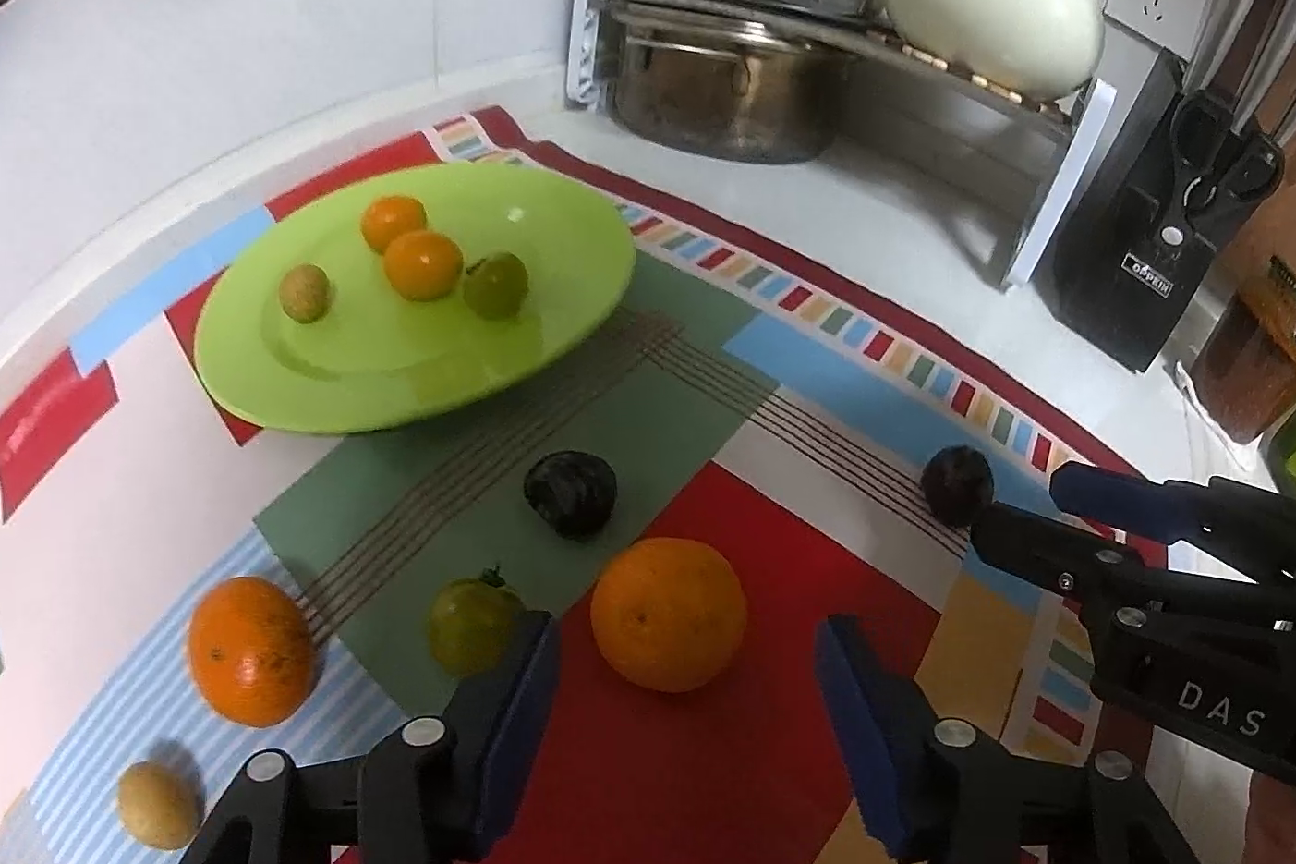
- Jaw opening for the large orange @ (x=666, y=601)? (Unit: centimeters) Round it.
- ~4cm
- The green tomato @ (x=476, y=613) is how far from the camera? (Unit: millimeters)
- ~133mm
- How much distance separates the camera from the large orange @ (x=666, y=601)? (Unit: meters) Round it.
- ~0.13m
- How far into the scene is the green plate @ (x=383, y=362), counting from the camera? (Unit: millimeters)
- ~203mm
